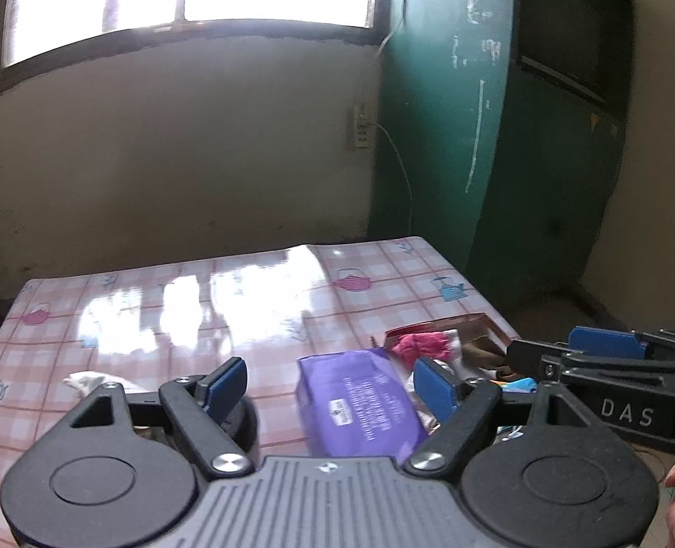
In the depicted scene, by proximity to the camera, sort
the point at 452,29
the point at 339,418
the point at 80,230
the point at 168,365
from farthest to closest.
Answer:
the point at 80,230 > the point at 452,29 > the point at 168,365 > the point at 339,418

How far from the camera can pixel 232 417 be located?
0.688 ft

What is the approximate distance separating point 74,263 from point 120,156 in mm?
444

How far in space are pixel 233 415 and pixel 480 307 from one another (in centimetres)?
44.3

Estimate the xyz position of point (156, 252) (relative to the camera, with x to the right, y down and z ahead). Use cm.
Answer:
(-65.9, -8.3, 109.5)

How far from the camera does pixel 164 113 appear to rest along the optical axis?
2.853 ft

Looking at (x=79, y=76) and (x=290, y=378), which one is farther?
(x=79, y=76)

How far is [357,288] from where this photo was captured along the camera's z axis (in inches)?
21.81

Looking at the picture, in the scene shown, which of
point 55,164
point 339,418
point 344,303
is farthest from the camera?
point 55,164

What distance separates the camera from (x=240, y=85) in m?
0.92

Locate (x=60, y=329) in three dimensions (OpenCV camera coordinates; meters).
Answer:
(-0.443, 0.084, 0.396)

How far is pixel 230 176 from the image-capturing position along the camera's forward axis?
3.512ft

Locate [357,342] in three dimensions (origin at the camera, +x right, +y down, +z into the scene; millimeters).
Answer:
(27, 93, 452)

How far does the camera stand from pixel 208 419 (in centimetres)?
7.5

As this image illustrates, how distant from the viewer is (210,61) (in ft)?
2.75

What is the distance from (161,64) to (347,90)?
637 mm

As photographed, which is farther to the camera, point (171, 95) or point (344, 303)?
point (171, 95)

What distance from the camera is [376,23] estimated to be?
95.4 centimetres

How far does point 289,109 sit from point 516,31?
0.75 metres

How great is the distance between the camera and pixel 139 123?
84.9 cm

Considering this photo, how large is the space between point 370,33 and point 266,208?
2.491 feet

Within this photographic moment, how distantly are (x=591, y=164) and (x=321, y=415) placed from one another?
1129 millimetres

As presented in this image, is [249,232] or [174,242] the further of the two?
[249,232]
